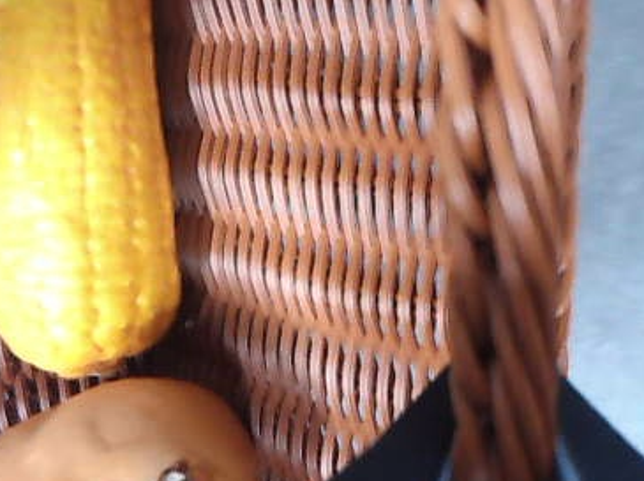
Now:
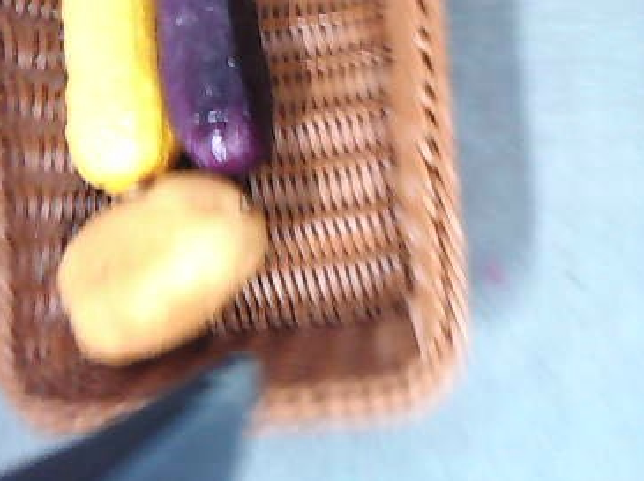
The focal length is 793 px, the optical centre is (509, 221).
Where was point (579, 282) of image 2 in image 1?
out of view
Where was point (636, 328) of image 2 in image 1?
out of view
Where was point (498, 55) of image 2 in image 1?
out of view
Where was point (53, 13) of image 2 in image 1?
out of view
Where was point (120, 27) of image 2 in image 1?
out of view
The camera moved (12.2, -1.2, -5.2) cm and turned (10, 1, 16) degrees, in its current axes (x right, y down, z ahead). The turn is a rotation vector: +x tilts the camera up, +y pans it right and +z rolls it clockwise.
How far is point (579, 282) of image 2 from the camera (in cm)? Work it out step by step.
In image 1: out of view, so can't triangulate
Depth ≈ 34.9 cm
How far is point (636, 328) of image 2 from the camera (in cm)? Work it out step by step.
In image 1: out of view, so can't triangulate
Depth ≈ 34.7 cm
